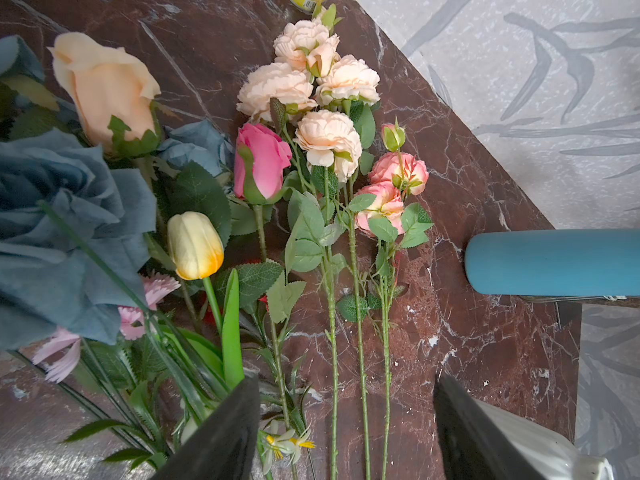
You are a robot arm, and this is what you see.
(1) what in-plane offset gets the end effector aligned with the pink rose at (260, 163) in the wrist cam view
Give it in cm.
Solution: left 6.7 centimeters, up 4.3 centimeters
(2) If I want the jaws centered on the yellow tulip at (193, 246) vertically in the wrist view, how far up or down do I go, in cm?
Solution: up 0.4 centimeters
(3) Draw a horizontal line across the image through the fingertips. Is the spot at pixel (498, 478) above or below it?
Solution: below
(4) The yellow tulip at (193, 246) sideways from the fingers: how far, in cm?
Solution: left 10.2 centimeters
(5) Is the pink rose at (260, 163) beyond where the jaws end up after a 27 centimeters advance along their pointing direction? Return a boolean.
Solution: false
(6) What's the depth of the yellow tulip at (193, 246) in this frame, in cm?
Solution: 17.8 centimeters
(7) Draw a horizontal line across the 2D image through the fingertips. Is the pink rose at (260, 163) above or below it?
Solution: above
